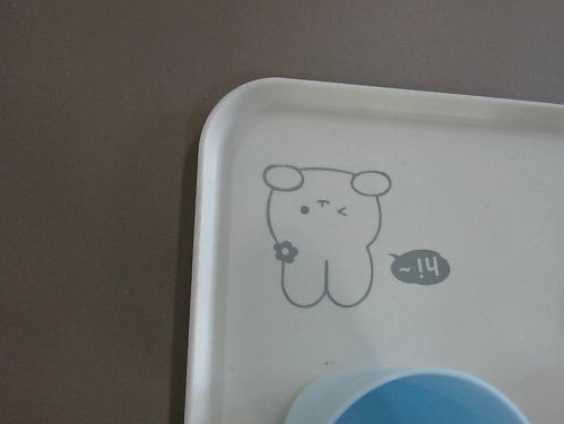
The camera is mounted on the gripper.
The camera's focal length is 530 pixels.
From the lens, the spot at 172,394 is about 217 millimetres away.
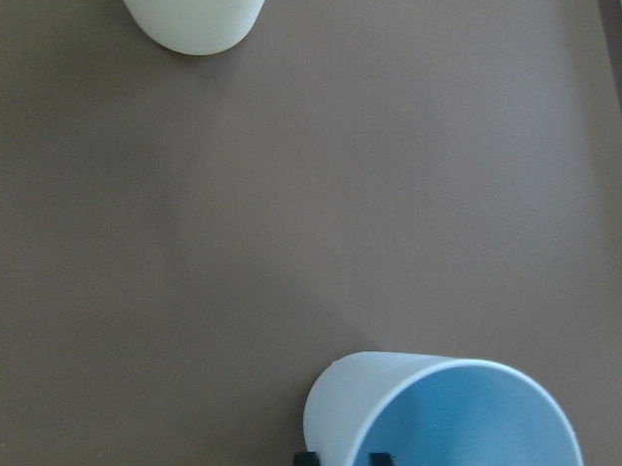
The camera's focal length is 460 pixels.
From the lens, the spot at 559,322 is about 230 millimetres away.
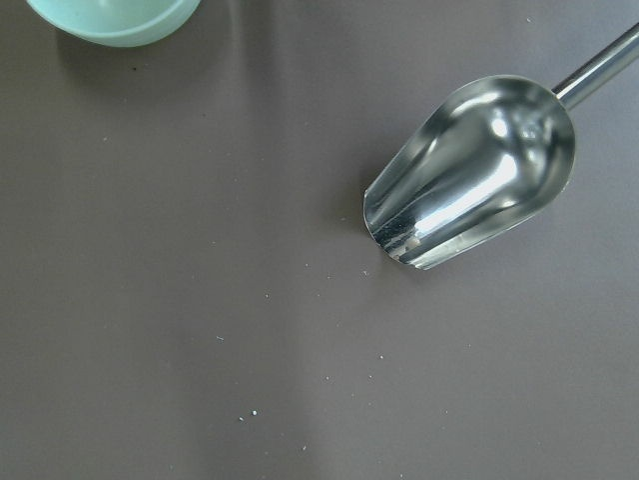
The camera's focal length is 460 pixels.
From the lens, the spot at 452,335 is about 338 millimetres away.
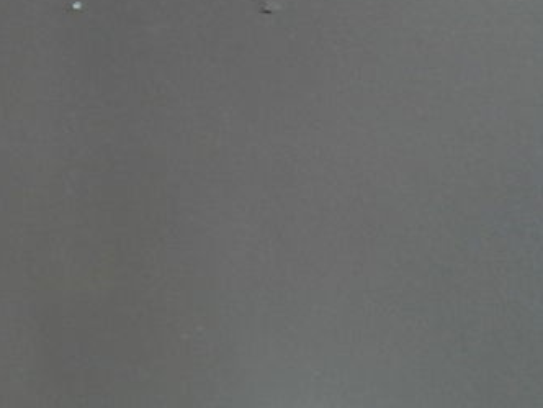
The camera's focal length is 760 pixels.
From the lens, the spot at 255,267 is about 216 millimetres away.
